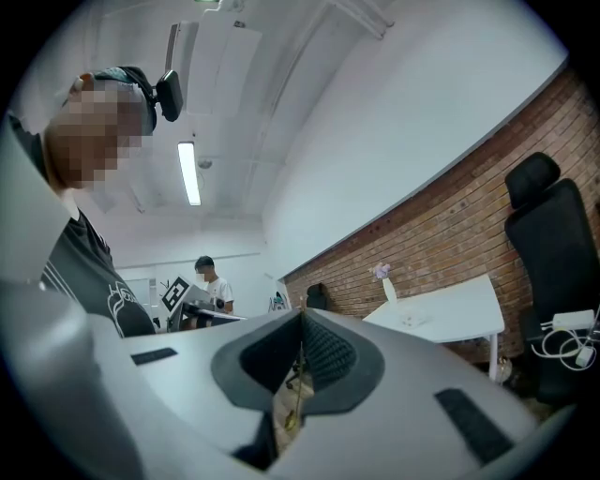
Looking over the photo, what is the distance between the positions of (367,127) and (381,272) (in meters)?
1.233

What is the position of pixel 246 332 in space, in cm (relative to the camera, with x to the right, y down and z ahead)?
(-3.0, 5.0, 6.6)

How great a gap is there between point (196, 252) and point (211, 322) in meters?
3.279

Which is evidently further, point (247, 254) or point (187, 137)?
point (247, 254)

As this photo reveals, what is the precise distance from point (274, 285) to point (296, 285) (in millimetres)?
702

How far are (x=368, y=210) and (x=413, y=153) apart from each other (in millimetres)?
545

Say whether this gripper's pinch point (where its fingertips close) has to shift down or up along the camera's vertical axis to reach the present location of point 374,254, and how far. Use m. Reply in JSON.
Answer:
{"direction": "down", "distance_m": 0.085}

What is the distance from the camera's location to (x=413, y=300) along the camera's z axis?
0.827 m

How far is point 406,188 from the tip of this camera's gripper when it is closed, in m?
1.087

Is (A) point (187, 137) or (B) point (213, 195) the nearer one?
(A) point (187, 137)

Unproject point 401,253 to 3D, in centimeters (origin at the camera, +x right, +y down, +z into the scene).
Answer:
(80.9, 11.2, 99.8)

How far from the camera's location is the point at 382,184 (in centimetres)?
96.2

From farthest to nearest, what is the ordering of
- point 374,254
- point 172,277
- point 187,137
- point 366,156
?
1. point 172,277
2. point 187,137
3. point 374,254
4. point 366,156

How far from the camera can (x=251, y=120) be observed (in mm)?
1563

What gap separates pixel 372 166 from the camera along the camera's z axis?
1.006m

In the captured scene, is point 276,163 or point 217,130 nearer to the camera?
point 217,130

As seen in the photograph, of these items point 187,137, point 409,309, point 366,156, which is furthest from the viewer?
point 187,137

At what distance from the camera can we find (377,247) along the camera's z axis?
1192mm

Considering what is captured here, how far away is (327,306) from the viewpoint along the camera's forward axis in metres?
1.851

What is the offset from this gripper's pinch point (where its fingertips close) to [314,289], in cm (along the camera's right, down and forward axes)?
(19.0, 62.3, 175.7)

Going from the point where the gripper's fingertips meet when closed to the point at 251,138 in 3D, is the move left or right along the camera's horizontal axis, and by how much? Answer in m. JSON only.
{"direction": "left", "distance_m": 0.740}

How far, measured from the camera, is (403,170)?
0.801 meters

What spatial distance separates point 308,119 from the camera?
164.3cm

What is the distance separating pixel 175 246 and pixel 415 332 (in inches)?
150.21

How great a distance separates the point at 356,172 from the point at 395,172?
0.359 metres

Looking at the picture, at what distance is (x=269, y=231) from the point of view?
3201 mm

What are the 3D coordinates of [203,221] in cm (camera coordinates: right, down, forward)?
(-232.9, -43.2, 299.4)
